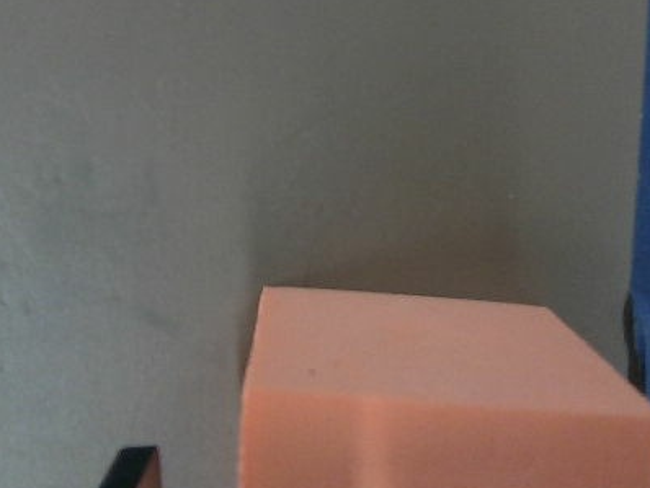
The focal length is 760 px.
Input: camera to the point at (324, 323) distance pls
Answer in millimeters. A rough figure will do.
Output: Around 145 millimetres.
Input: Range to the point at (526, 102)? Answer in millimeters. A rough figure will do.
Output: Around 160 millimetres.
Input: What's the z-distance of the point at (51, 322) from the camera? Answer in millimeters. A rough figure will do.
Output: Around 169 millimetres.
